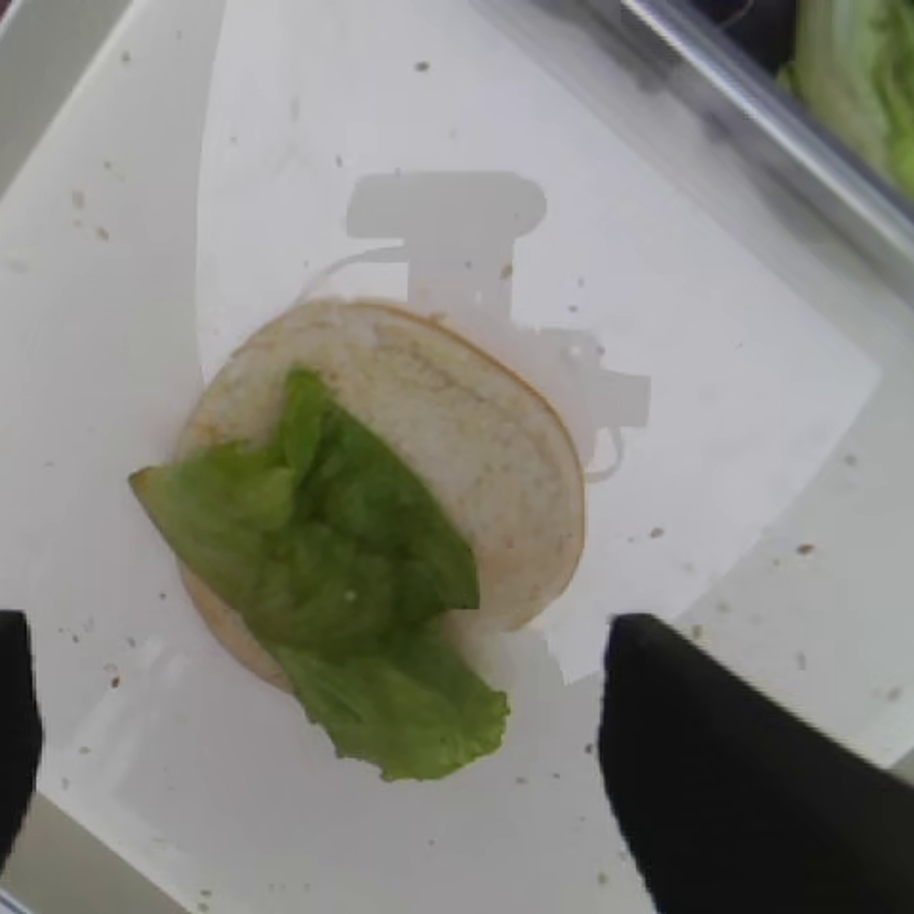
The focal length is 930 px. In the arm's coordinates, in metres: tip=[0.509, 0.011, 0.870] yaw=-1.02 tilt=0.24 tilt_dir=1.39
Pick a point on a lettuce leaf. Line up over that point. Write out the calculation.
Lettuce leaf: pixel (313, 532)
Spot straight below the gripper: (379, 515)
Offset right in the picture: about -0.012 m
Offset up in the picture: about -0.003 m
Picture right, in the arm's axes = (cos(yaw), sin(yaw)) = (cos(-1.02), sin(-1.02)) = (0.523, -0.852)
Picture up, in the arm's axes = (-sin(yaw), cos(yaw)) = (0.852, 0.523)
Move = offset right * picture right + offset up * picture up = -0.012 * (0.523, -0.852) + (-0.003) * (0.852, 0.523) = (-0.009, 0.009) m
New position = tip + move = (0.509, 0.011) + (-0.009, 0.009) = (0.500, 0.020) m
Length of the move = sqrt((-0.009)^2 + 0.009^2) = 0.013 m
Lined up to begin with (within 0.02 m)? 0.013 < 0.02, so yes
